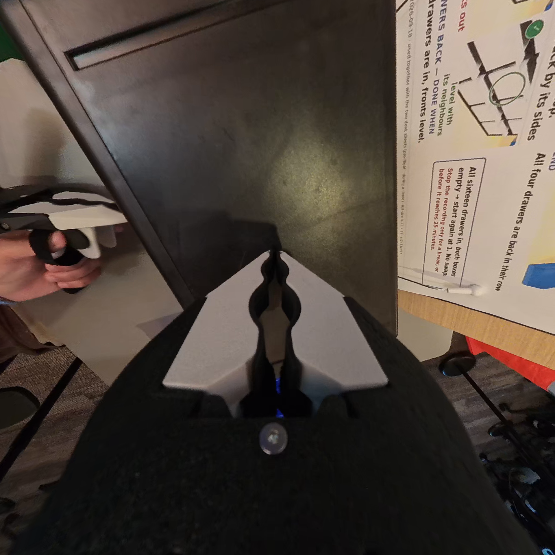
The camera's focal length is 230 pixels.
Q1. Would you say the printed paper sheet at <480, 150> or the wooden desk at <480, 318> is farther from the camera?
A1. The wooden desk.

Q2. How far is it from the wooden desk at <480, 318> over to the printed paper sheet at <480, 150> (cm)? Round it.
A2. 16 centimetres.

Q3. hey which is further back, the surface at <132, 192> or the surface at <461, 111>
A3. The surface at <461, 111>.

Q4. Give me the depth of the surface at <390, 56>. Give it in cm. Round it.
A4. 11 centimetres.

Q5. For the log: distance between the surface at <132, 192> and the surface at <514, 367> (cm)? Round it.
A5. 195 centimetres.

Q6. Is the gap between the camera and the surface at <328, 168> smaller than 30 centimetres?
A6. Yes.

